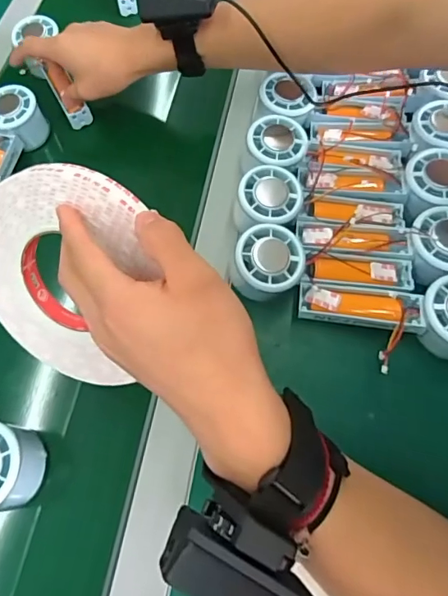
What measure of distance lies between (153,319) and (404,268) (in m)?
0.272

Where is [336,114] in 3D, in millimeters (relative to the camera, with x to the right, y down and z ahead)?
(116, -195, 466)

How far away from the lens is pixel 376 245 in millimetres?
425

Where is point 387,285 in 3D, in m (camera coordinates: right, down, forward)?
(0.137, -0.019, 0.426)

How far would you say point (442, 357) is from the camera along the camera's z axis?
17.23 inches

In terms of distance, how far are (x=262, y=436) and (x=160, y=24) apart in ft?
1.108

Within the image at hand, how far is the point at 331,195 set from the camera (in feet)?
1.449

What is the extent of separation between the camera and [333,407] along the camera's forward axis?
0.428 metres

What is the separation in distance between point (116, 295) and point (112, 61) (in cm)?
28.8

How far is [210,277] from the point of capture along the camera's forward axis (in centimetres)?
25.8

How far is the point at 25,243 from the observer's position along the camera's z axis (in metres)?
0.315

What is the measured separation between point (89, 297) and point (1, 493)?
0.609 ft

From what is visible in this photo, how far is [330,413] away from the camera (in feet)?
1.400

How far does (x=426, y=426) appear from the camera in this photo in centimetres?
42.2

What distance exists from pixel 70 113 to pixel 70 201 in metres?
0.269

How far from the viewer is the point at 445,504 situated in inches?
15.53

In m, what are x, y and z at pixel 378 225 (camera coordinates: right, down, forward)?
(0.137, -0.074, 0.437)

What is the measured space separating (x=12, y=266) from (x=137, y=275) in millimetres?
102
